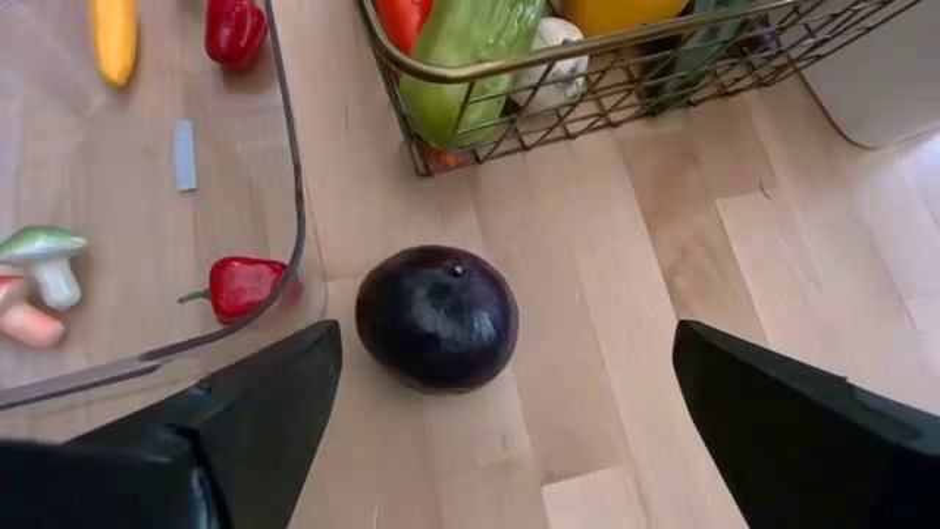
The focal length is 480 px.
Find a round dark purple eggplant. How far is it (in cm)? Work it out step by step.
Position in the image: (436, 315)
Endpoints: (356, 318), (517, 318)
Size in the image = 517 - 356 = 161 px
Real size: about 6.6 cm
Distance from the camera = focal length * real size / size in the image = 480 * 6.6 / 161 = 19.7 cm
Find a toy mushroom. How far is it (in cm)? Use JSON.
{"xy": [44, 262], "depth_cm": 20.1}
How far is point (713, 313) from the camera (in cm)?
25.6
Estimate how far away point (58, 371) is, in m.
0.208
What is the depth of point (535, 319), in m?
0.243
